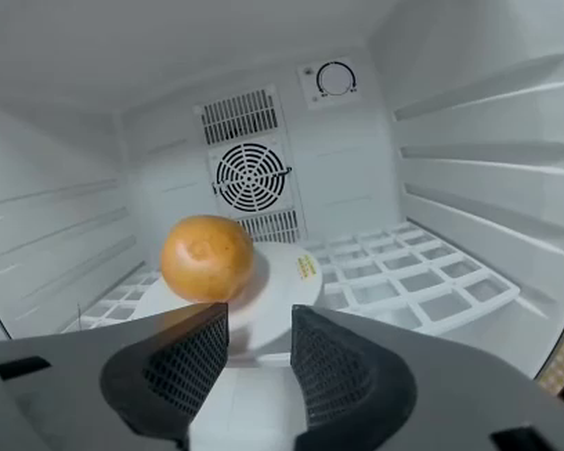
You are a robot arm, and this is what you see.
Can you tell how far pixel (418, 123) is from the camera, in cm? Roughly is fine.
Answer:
Roughly 17 cm from the viewpoint.
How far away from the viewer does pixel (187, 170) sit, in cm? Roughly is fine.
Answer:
I'd say 24 cm.
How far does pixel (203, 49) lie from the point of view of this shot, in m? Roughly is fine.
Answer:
Approximately 0.15 m.
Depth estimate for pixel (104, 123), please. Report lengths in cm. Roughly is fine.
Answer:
Somewhere near 19 cm.
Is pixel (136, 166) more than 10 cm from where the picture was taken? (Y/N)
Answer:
Y.
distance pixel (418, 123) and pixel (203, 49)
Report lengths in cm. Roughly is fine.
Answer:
Around 21 cm, point to point.
